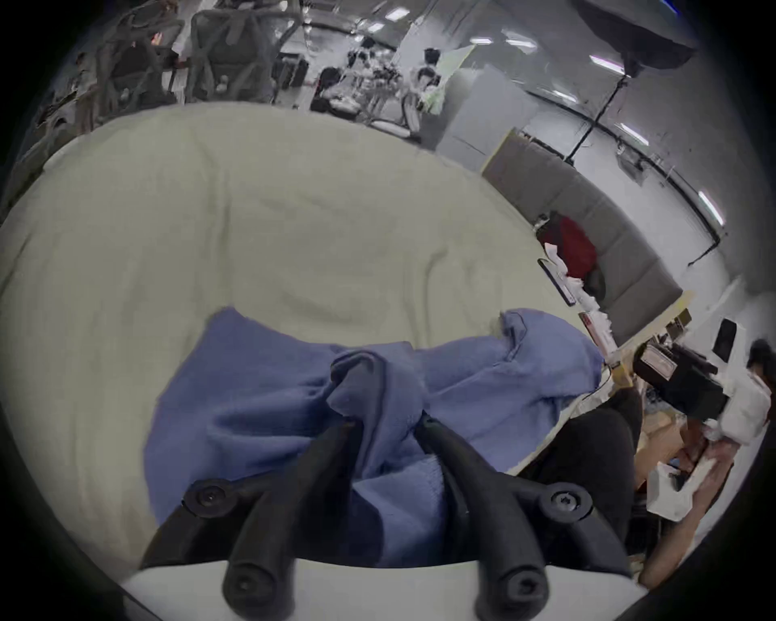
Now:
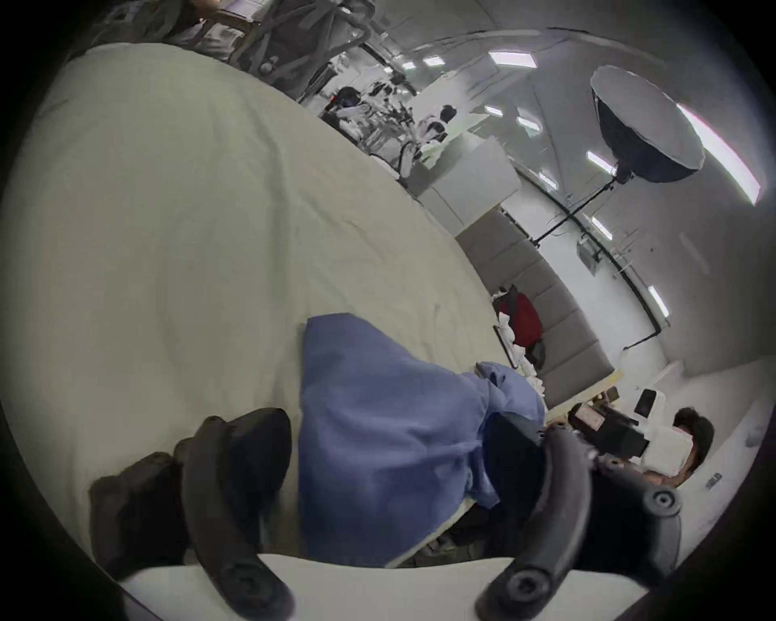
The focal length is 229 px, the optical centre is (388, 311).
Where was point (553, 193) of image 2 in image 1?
[573, 106]
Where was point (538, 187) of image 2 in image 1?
[557, 104]
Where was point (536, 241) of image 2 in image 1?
[569, 158]
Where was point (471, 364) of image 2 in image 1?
[493, 316]
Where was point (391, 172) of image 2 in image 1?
[397, 131]
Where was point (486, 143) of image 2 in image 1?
[484, 73]
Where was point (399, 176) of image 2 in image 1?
[409, 132]
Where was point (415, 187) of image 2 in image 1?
[430, 138]
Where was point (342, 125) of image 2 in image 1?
[334, 104]
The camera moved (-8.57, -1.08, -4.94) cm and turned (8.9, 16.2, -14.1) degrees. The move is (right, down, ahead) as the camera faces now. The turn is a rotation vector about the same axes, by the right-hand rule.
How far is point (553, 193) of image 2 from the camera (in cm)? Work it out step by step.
Match in image 1: (573, 106)
Lens distortion: too large to triangulate
Depth by eye: about 569.4 cm
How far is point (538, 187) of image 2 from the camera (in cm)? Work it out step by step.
Match in image 1: (557, 104)
Lens distortion: too large to triangulate
Depth by eye: about 602.7 cm
